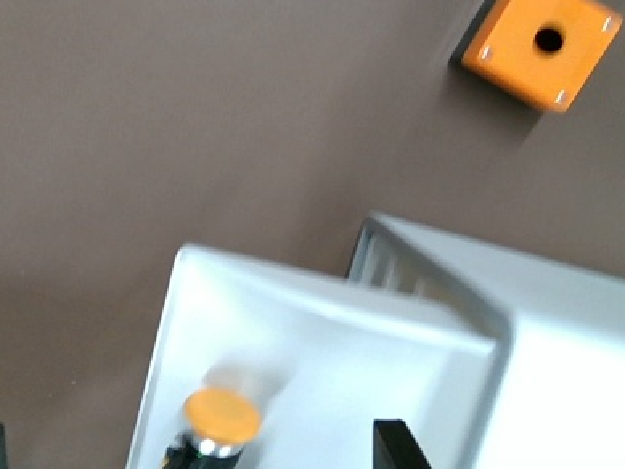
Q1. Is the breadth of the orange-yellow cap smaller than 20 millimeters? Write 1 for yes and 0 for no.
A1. 0

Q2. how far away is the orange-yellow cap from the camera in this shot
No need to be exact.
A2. 300 millimeters

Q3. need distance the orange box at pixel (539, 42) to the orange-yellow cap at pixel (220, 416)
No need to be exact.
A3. 342 millimeters

